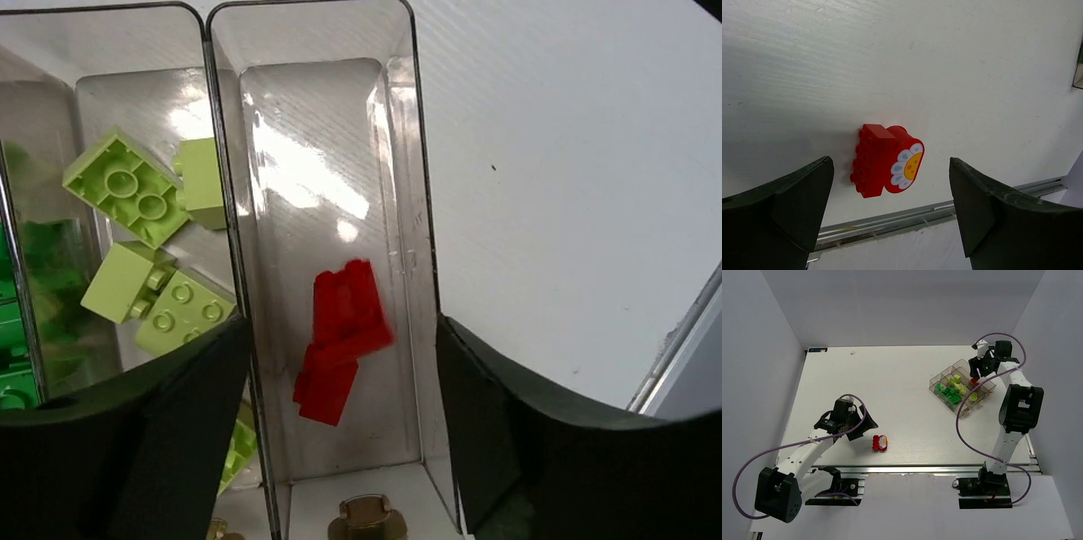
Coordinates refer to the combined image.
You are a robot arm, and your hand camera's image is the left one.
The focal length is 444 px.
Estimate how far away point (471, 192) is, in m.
0.24
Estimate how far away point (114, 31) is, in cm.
17.0
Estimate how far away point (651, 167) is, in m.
0.25
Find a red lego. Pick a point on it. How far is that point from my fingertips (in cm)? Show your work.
Where the fingertips would meet: at (342, 325), depth ≈ 14.9 cm
Red lego: at (342, 341), depth ≈ 20.9 cm
Forward = object depth - fingertip depth = 20.9 - 14.9 = 6.0 cm
Right of the fingertips ≈ -0.3 cm
Down from the fingertips ≈ 1.4 cm
Distance = sqrt(forward^2 + right^2 + down^2) = sqrt(6.0^2 + (-0.3)^2 + 1.4^2) = 6.2 cm
